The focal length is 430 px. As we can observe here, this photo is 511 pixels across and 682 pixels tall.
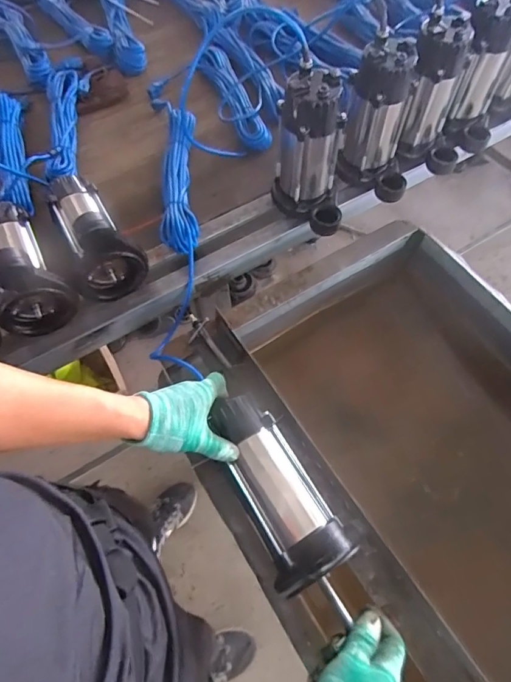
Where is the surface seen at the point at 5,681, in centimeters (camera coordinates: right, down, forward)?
(-13.5, 18.4, 23.5)

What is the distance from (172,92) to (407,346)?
2.630 feet

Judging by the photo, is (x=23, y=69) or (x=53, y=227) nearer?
(x=53, y=227)

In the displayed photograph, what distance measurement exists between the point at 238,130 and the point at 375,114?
31.1 centimetres

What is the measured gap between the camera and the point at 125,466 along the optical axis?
1368mm

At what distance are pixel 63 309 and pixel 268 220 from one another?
410 millimetres

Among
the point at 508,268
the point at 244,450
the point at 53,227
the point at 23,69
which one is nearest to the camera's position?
the point at 244,450

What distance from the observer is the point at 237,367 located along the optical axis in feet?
2.338

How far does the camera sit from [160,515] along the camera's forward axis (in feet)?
4.133

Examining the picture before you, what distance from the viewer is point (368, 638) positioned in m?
0.437

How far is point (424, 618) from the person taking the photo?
0.528 metres

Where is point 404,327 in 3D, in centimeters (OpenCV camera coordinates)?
(28.0, -2.5, 81.8)

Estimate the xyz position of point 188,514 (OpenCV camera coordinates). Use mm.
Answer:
(-199, 518, 1296)

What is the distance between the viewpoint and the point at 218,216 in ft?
2.798

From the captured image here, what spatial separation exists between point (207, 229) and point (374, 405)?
1.524ft

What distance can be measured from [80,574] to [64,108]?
3.152ft

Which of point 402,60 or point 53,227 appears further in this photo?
point 53,227

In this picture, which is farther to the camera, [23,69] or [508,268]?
[508,268]

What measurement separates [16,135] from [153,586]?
38.33 inches

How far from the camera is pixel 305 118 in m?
0.664

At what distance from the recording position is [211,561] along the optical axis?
125.5 centimetres

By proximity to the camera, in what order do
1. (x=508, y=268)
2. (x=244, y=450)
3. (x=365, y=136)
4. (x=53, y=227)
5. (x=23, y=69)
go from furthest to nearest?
(x=508, y=268)
(x=23, y=69)
(x=53, y=227)
(x=365, y=136)
(x=244, y=450)

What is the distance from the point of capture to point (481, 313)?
0.770 m
